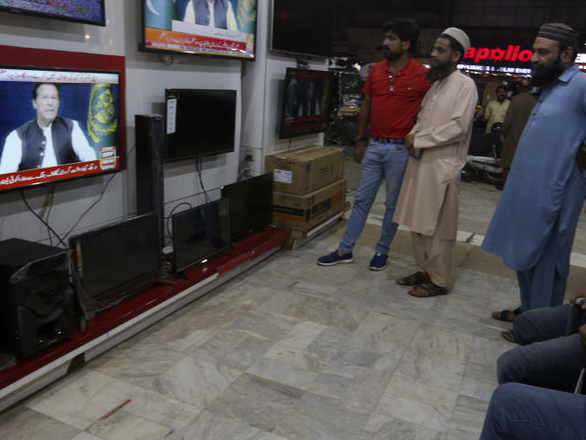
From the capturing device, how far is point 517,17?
13.7 m

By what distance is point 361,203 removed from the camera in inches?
152

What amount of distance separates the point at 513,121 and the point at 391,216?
3409 mm

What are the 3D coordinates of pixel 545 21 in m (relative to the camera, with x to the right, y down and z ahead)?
(7.18, -5.63, 13.32)

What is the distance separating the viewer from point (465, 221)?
213 inches

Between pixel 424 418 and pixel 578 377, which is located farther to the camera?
pixel 424 418

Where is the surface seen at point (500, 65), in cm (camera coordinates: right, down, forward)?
(617, -457, 1407)

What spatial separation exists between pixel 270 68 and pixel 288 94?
266mm

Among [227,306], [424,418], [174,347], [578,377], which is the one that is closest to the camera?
[578,377]

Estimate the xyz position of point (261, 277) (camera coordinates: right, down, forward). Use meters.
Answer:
(-0.22, 0.42, 3.67)

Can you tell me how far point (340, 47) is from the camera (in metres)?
16.4

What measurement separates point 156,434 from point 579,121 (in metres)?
2.43

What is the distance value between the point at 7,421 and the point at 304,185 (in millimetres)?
2613

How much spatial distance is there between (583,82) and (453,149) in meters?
1.01

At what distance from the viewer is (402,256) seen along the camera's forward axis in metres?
4.23

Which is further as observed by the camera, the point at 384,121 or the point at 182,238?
the point at 384,121

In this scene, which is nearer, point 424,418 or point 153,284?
point 424,418

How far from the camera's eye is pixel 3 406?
2.17 meters

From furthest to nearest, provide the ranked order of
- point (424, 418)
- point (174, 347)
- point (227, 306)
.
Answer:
point (227, 306) → point (174, 347) → point (424, 418)

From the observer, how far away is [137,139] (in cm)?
304

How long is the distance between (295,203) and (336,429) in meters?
2.31

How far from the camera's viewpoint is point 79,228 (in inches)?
116

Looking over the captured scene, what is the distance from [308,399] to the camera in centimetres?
228
